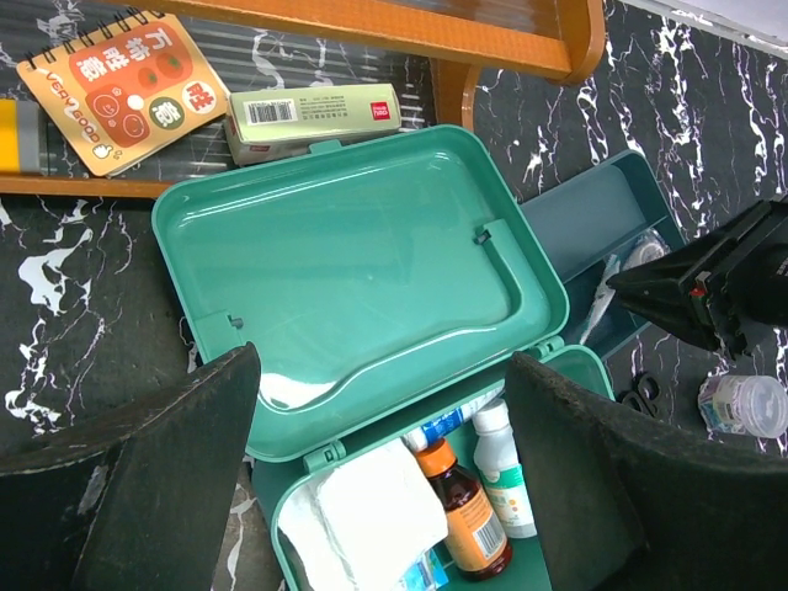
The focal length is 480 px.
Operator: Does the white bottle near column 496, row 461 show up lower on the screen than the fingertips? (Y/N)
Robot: Y.
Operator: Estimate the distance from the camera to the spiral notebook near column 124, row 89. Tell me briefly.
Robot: Approximately 12.3 inches.
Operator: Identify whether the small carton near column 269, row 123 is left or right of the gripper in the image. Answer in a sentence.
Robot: It's left for the small carton near column 269, row 123.
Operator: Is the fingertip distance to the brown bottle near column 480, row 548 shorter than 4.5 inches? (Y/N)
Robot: N
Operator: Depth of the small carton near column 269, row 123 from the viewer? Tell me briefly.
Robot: About 12.0 inches from the camera.
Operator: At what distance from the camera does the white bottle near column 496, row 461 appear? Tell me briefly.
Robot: Maybe 14.1 inches.
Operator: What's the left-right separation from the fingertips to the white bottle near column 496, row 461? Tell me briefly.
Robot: Should be 3.3 inches to the right.
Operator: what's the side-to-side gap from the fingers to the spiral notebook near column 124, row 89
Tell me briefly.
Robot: About 6.7 inches to the left.
